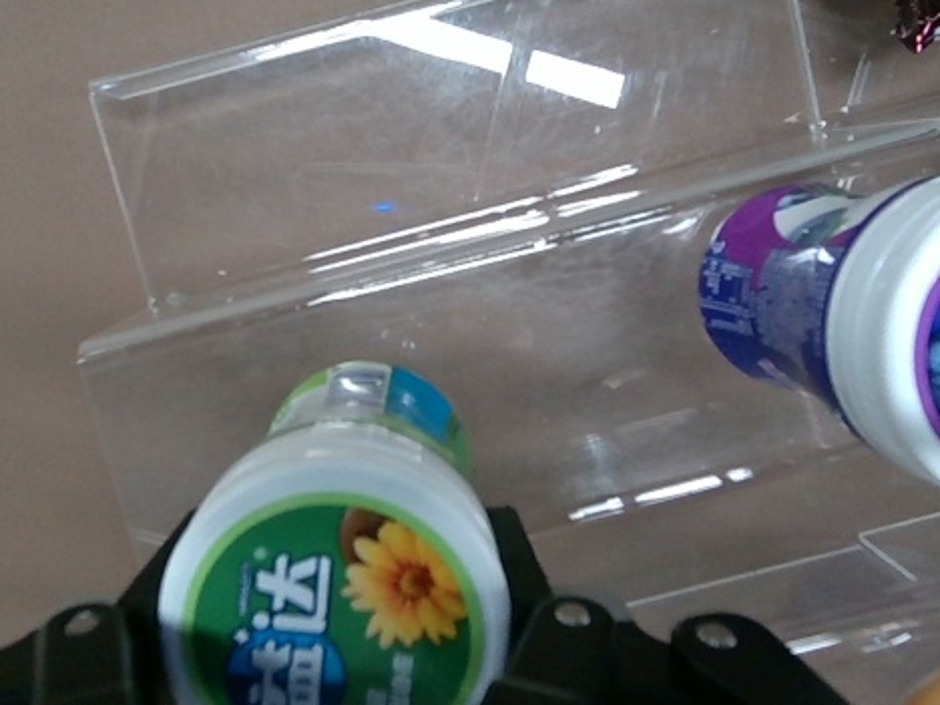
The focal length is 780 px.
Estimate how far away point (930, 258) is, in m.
0.114
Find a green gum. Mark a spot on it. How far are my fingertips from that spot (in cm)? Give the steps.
Where the fingertips would meet: pixel (358, 536), depth ≈ 15.5 cm
Green gum: pixel (338, 591), depth ≈ 11.9 cm
Ahead = object depth − fingertip depth = 11.9 − 15.5 = -3.6 cm
Right of the fingertips ≈ -0.1 cm
Down from the fingertips ≈ -0.4 cm
Distance = √(ahead² + right² + down²) = √((-3.6)² + (-0.1)² + (-0.4)²) = 3.6 cm
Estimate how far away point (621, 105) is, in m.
0.279
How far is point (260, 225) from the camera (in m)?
0.283
